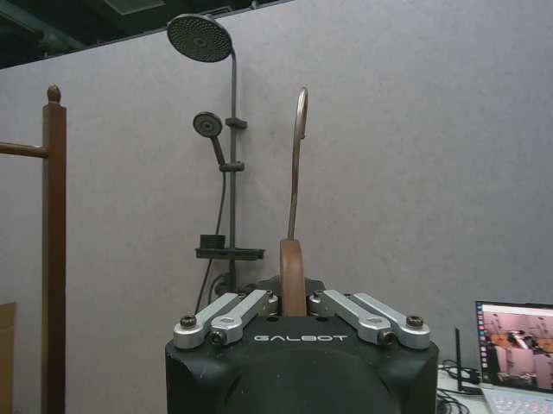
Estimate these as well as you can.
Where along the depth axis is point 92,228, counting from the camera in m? 1.83 meters
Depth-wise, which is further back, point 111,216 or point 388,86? point 111,216
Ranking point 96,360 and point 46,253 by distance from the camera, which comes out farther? point 96,360
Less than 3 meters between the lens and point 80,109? yes
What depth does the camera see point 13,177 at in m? 2.07 meters
